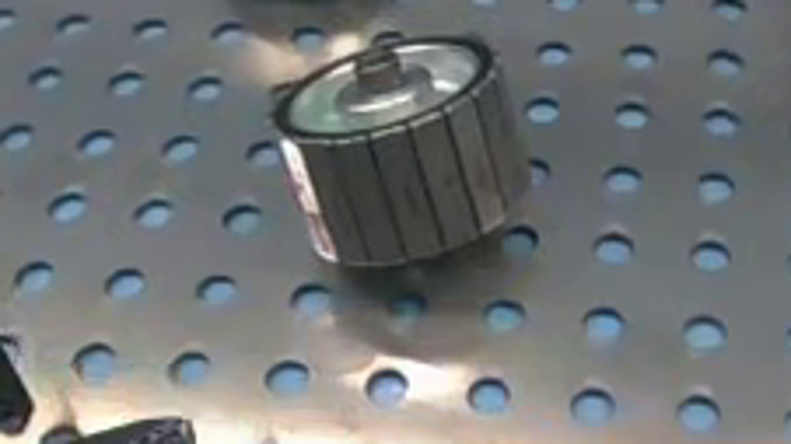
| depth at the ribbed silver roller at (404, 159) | 0.214 m. |
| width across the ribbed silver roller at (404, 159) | 0.037 m. |
